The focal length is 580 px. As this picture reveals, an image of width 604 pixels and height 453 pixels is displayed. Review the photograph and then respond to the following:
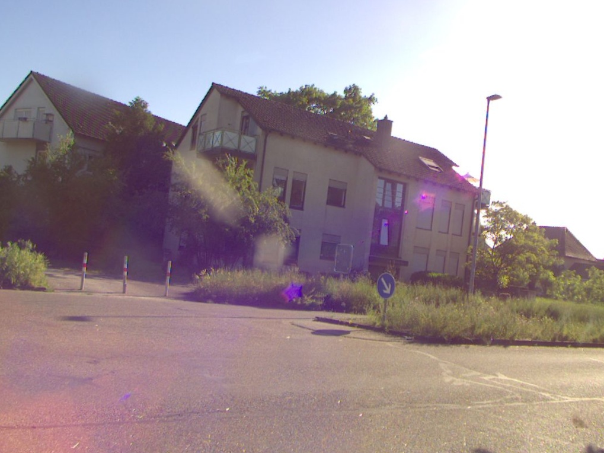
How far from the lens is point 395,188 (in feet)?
109

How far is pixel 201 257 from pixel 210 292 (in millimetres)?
8234

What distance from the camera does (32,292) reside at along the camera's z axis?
559 inches

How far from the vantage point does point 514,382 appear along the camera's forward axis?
29.9ft

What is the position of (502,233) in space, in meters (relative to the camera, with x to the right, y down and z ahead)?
(11.51, 0.40, 32.85)

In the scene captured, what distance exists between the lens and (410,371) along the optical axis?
29.1 ft

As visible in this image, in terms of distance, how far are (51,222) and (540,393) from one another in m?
21.9

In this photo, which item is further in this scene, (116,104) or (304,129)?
(116,104)

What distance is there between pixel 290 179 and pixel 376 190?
4663mm

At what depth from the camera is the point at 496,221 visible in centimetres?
3402

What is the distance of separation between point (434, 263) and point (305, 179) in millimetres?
9023

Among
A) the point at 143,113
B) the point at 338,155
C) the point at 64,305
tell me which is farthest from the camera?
the point at 143,113

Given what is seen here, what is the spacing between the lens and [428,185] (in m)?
32.8

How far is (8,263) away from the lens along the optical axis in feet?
47.0

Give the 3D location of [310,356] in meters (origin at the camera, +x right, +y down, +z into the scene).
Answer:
(0.14, 1.96, 9.10)

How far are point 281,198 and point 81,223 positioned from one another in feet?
32.5

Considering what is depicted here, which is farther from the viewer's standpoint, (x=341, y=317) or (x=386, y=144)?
(x=386, y=144)

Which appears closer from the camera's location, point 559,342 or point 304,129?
point 559,342

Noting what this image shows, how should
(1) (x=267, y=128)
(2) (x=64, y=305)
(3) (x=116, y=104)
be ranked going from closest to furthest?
(2) (x=64, y=305)
(1) (x=267, y=128)
(3) (x=116, y=104)

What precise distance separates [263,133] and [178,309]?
16206 millimetres

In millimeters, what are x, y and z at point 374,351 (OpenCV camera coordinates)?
(1329, 2179, 10467)

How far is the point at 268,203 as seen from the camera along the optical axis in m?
25.0

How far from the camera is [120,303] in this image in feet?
45.2
